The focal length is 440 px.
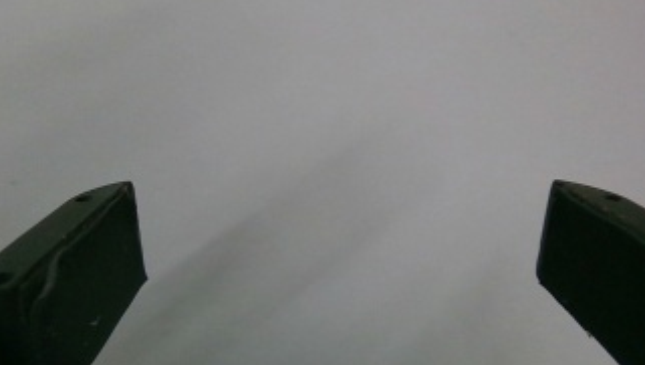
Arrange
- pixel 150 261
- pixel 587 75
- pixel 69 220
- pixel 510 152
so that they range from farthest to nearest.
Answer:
pixel 587 75
pixel 510 152
pixel 150 261
pixel 69 220

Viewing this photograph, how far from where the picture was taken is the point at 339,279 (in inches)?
5.70

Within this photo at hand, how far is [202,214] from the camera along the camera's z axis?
0.143 metres

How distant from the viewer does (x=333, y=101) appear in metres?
0.170

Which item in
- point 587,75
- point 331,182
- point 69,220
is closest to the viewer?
point 69,220

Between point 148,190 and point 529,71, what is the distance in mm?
170

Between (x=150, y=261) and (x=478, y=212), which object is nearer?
(x=150, y=261)

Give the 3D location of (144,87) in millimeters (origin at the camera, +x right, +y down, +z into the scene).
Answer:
(-65, -34, 154)

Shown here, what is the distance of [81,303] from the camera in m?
0.069

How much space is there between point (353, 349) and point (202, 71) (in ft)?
0.366

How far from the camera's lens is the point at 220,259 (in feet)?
0.455

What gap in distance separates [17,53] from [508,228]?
7.46 inches

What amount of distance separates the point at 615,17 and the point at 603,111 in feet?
0.212

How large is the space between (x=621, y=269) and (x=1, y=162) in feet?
0.542

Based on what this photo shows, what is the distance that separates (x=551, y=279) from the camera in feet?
0.308

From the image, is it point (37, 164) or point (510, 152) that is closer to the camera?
point (37, 164)

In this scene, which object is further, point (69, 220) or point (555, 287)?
point (555, 287)

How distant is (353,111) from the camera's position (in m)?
0.171

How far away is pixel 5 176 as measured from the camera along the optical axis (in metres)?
0.133

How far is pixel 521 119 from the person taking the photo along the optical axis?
0.188 m

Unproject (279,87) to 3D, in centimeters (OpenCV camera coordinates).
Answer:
(-1.7, -3.7, 16.7)

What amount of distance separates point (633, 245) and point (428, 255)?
8.4 cm

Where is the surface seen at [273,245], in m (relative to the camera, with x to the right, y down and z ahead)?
(-0.016, 0.021, 0.144)
